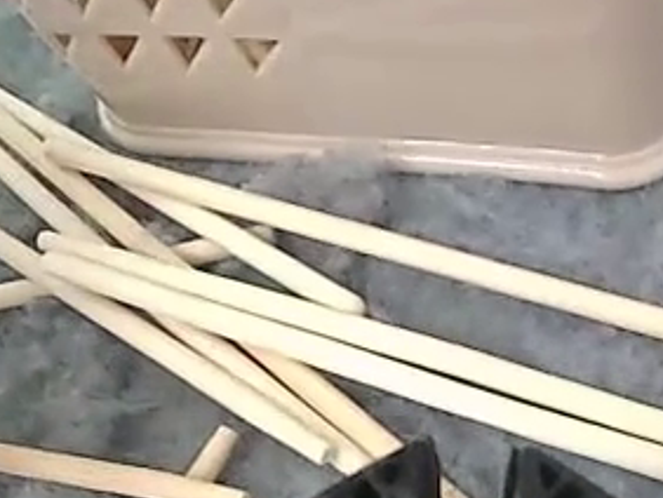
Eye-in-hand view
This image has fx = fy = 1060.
The distance separating the loose chopsticks at (518, 386) and the spot at (273, 177) is roughly 8 cm.
The camera sees the spot at (273, 177) at a depth of 24 cm.
As far as I can tell, the loose chopsticks at (518, 386) are 19 cm from the camera.
From the camera's viewpoint, the farther of the spot at (193, 250) and the spot at (548, 362) is the spot at (193, 250).
